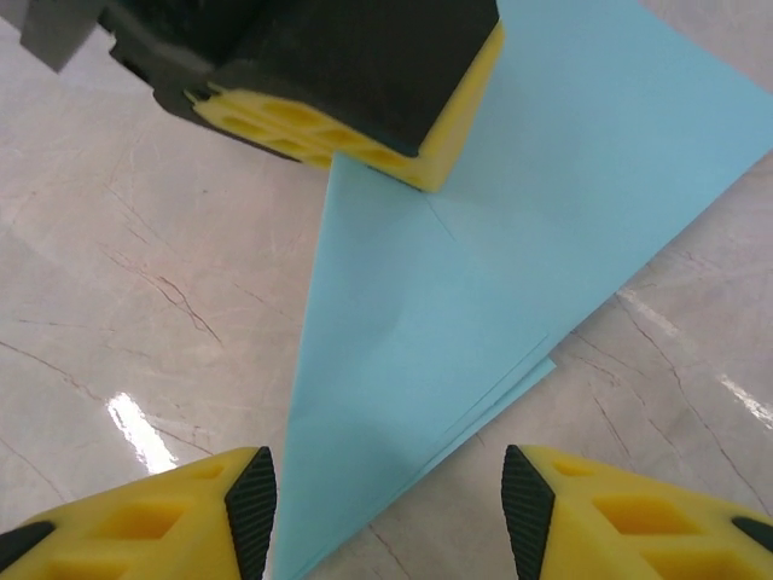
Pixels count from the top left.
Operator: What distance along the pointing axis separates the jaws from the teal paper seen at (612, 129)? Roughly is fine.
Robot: about 4 inches
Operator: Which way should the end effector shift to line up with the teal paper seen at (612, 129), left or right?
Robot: right
